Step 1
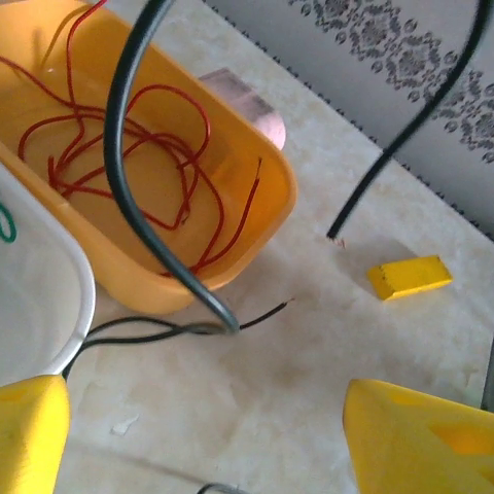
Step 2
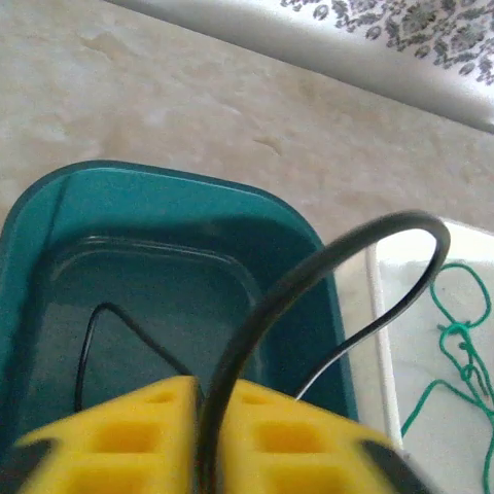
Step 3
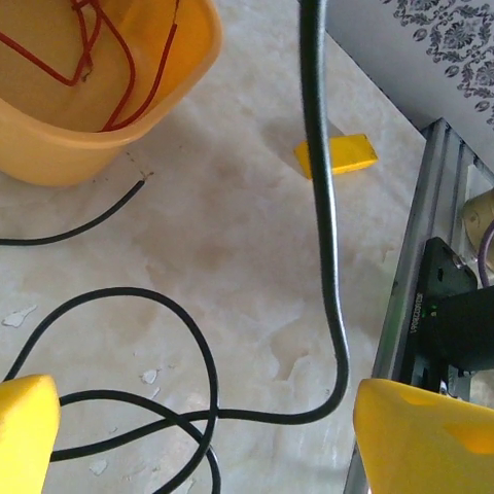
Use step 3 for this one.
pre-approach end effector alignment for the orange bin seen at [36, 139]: left by 2.6 inches; up by 1.6 inches
